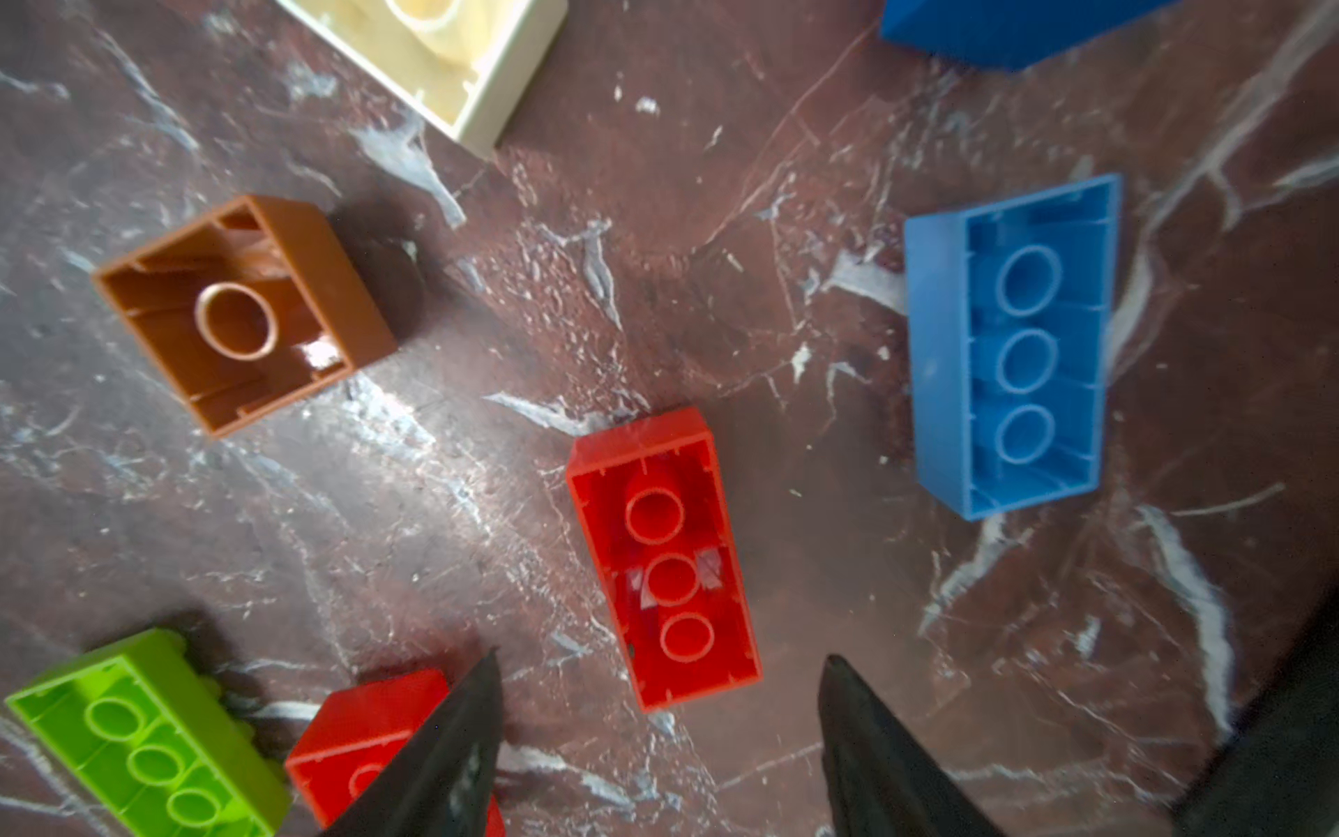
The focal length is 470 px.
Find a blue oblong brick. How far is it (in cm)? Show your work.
Position in the image: (1016, 347)
Edges: (1012, 199), (1026, 506)
Size in the image = √((1026 - 1012)² + (506 - 199)²) = 307 px
Actual size ≈ 6.4 cm
Distance from the camera = focal length × actual size / size in the image = 470 × 6.4 / 307 = 9.8 cm
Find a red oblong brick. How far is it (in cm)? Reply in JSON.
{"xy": [664, 559], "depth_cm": 10.8}
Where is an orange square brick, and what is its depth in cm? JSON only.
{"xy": [242, 312], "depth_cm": 9.1}
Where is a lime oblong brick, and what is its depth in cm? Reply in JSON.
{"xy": [144, 748], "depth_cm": 12.4}
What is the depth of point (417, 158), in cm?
10.0
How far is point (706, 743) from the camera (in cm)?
15.5
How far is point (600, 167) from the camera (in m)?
0.104
